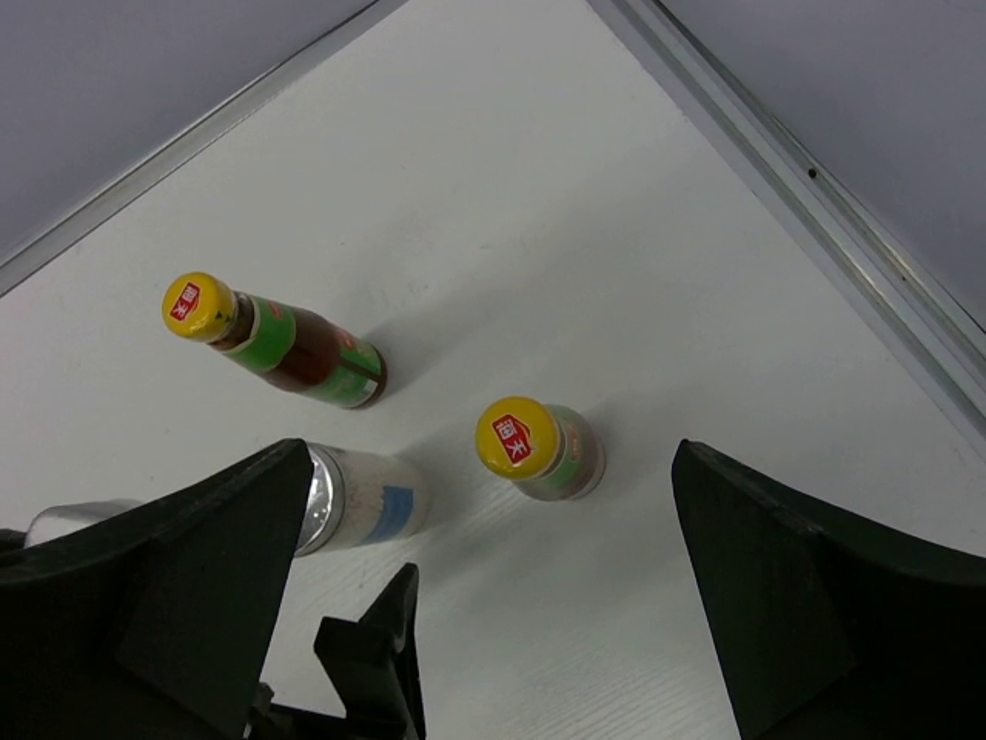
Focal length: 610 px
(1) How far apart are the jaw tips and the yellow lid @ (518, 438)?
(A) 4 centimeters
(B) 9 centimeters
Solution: B
